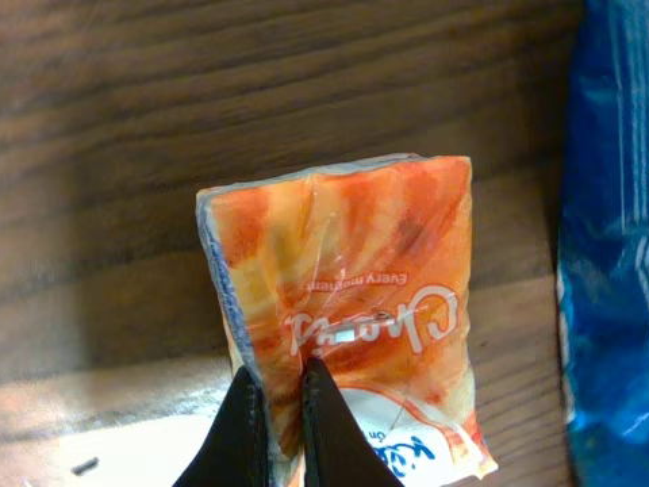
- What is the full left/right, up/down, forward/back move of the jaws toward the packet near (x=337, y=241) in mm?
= right 14, up 34, forward 10
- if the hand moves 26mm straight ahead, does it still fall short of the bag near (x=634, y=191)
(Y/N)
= N
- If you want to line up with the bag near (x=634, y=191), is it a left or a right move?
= right
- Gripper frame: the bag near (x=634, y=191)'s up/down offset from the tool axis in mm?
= up 44
